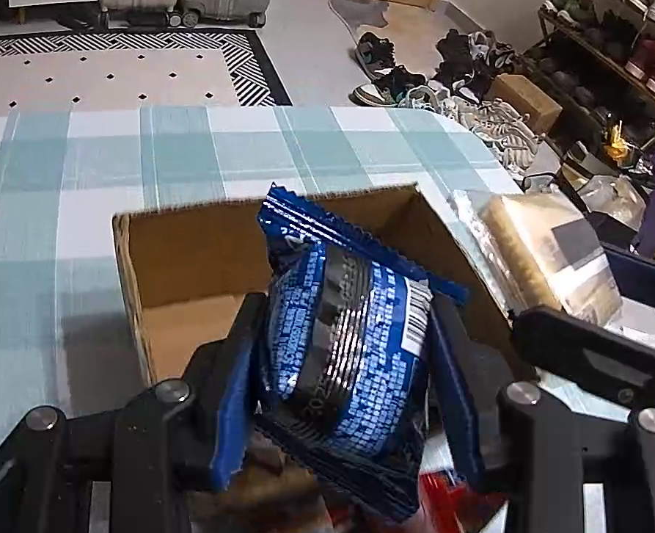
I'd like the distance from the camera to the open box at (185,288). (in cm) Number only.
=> 34.5
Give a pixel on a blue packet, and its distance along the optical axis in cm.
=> (346,339), 10.5 centimetres
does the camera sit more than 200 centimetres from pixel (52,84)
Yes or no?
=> No.
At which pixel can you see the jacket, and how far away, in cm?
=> No jacket visible.
